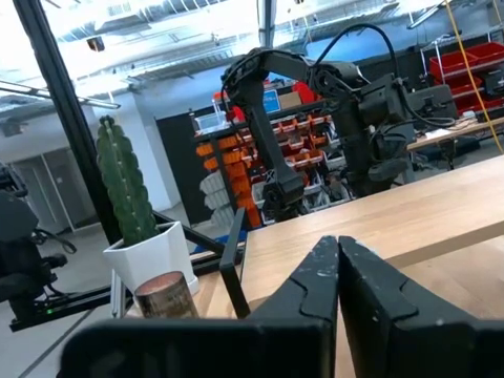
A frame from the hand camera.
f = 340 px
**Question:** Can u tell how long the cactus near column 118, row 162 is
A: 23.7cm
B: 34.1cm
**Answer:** A: 23.7cm

